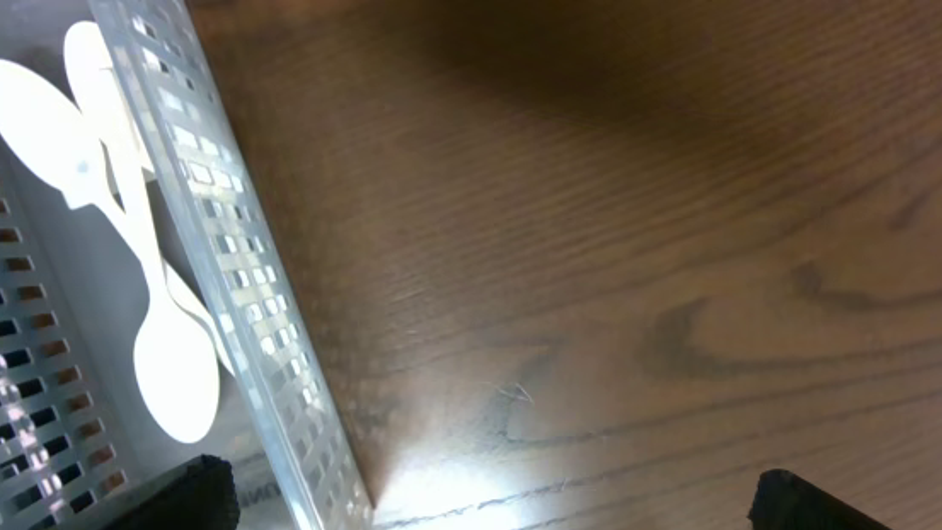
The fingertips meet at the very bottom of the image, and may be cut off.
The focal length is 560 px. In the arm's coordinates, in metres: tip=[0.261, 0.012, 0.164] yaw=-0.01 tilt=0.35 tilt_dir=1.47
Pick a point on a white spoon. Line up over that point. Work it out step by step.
White spoon: pixel (41, 126)
Where the gripper would land: (478, 347)
Gap right in the image: about -0.191 m
Gap up in the image: about 0.100 m
Image right, in the arm's axes = (cos(yaw), sin(yaw)) = (cos(-0.01), sin(-0.01)) = (1.000, -0.010)
Image up, in the arm's axes = (-sin(yaw), cos(yaw)) = (0.010, 1.000)
Move = gap right * image right + gap up * image up = -0.191 * (1.000, -0.010) + 0.100 * (0.010, 1.000) = (-0.190, 0.102) m
Goal = tip + move = (0.261, 0.012) + (-0.190, 0.102) = (0.071, 0.114) m
Distance to move = sqrt((-0.190)^2 + 0.102^2) = 0.216 m
Lined up already (within 0.02 m)? 0.216 >= 0.02, so no
